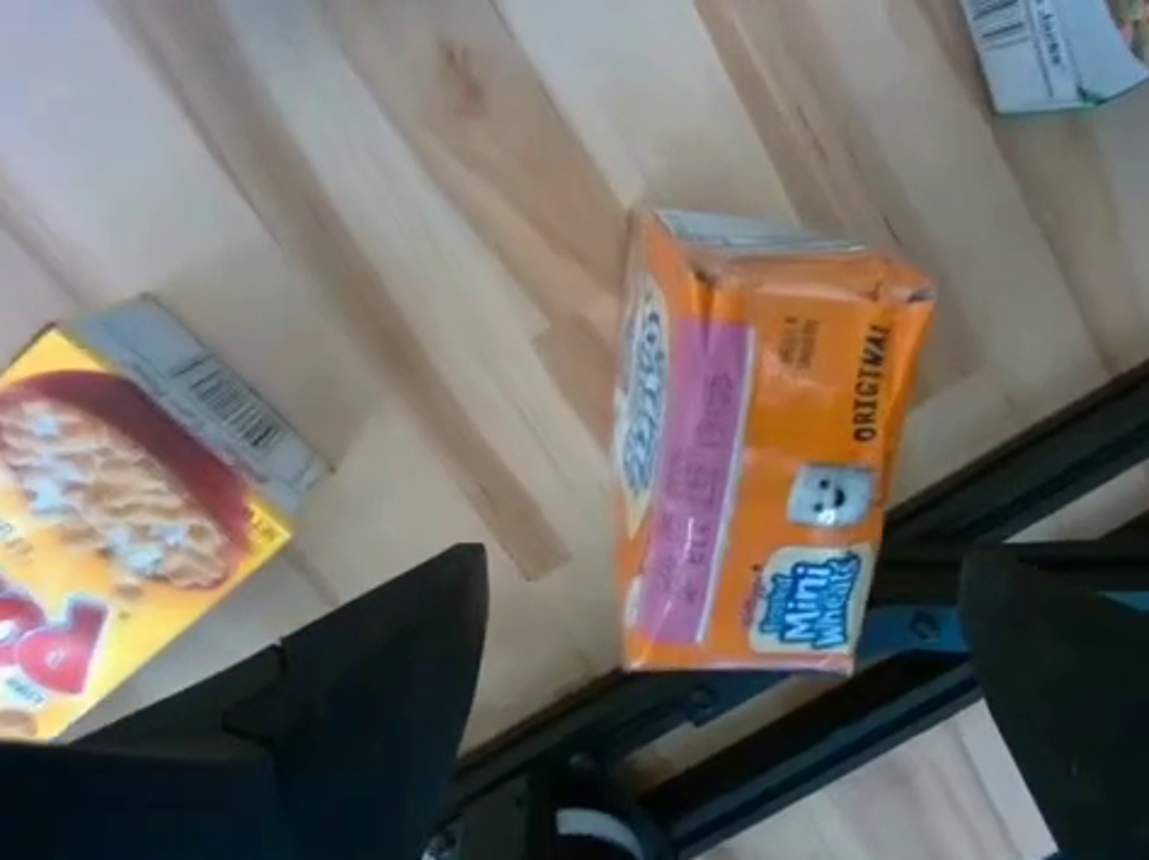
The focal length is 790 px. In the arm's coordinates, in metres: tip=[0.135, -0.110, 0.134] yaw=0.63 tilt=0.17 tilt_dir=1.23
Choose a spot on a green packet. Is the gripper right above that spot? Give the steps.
Green packet: at (1087, 44)
Where the gripper would land: (708, 543)
Offset right in the picture ≈ 0.106 m
Offset up in the picture ≈ 0.091 m
Picture right, in the arm's axes = (cos(yaw), sin(yaw)) = (cos(0.63), sin(0.63)) = (0.808, 0.589)
Picture up, in the arm's axes = (-sin(yaw), cos(yaw)) = (-0.589, 0.808)
Move = offset right * picture right + offset up * picture up = 0.106 * (0.808, 0.589) + 0.091 * (-0.589, 0.808) = (0.032, 0.136) m
Goal = tip + move = (0.135, -0.110) + (0.032, 0.136) = (0.167, 0.026) m
Length of the move = sqrt(0.032^2 + 0.136^2) = 0.140 m
Lined up (within 0.02 m)? 0.140 >= 0.02, so no
